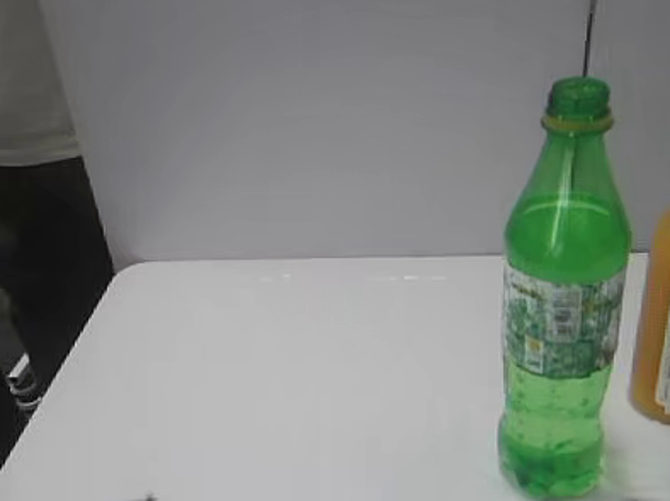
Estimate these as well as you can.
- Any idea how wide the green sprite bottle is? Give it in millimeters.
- 55 mm
